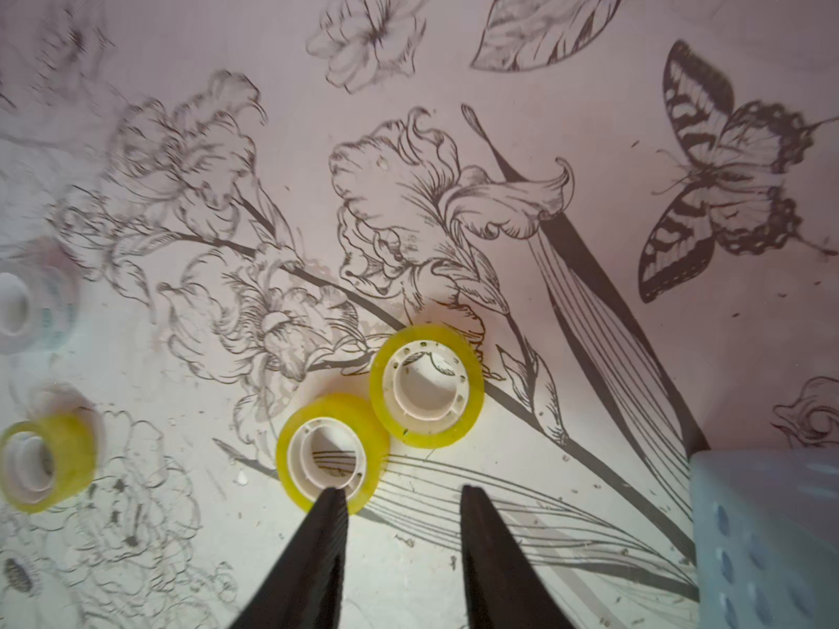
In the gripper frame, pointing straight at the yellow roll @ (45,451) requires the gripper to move down.
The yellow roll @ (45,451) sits 23.3 cm from the gripper's fingertips.
